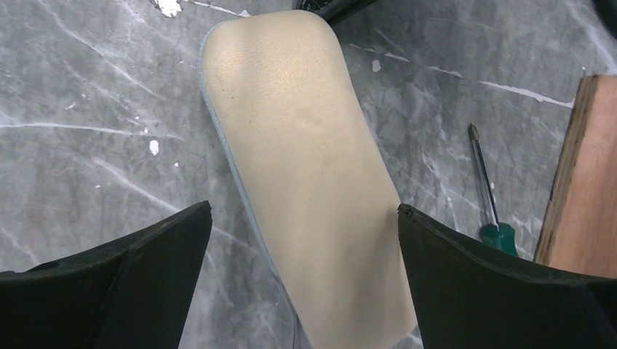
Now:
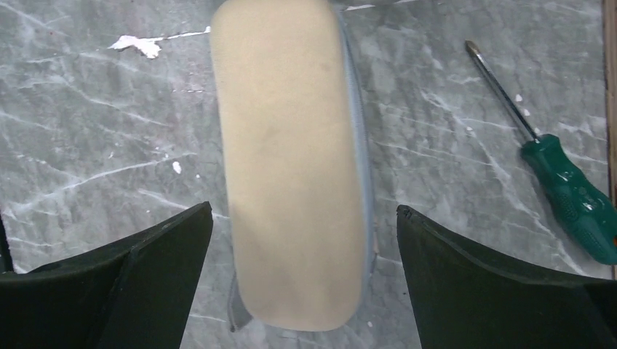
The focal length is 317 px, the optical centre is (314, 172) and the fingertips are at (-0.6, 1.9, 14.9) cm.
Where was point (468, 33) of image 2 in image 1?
[474, 118]
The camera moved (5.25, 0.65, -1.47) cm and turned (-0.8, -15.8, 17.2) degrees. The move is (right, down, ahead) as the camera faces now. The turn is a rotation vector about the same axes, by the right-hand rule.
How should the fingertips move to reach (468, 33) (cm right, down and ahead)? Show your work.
In image 1: (474, 118)
Lens distortion: small
Corrected for the turn = (474, 118) rotated by (0.8, 15.8, -17.2) degrees = (573, 33)
Parallax in x = 573 - 468 = 105 px
Pixels from centre = 573 - 314 = 259 px
Depth = (focal length * move right - pixels from centre * move ahead) / parallax = (317 * 5.25 - 259 * (-1.47)) / 105 = (1664.25 - (-380.73)) / 105 = 2044.98 / 105 = 19.5 cm
Right of the camera ~ 9.6 cm
Down from the camera ~ -8.6 cm
From the fingertips = (right, down, depth) - fingertips = (9.6, -8.6, 19.5) - (-0.6, 1.9, 14.9) = (10.2, -10.5, 4.6) cm
Between the fingers? no
